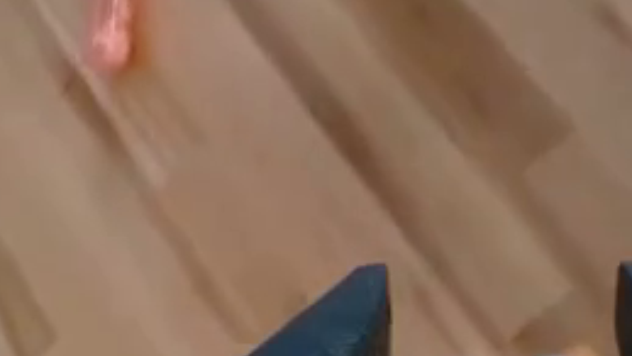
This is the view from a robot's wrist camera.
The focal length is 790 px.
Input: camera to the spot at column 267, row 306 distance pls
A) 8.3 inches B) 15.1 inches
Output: B
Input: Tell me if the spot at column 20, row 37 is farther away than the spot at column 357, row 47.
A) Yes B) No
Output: A
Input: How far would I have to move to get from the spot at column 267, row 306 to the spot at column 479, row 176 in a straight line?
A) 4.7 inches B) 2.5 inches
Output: A
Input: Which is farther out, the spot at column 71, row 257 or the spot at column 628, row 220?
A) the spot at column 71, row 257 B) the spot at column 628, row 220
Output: A
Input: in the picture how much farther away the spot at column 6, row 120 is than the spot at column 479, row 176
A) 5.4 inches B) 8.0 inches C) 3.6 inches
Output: A
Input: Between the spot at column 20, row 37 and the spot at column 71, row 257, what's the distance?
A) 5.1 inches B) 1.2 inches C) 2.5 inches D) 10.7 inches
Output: A
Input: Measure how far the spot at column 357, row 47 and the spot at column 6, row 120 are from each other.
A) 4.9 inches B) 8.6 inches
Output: B
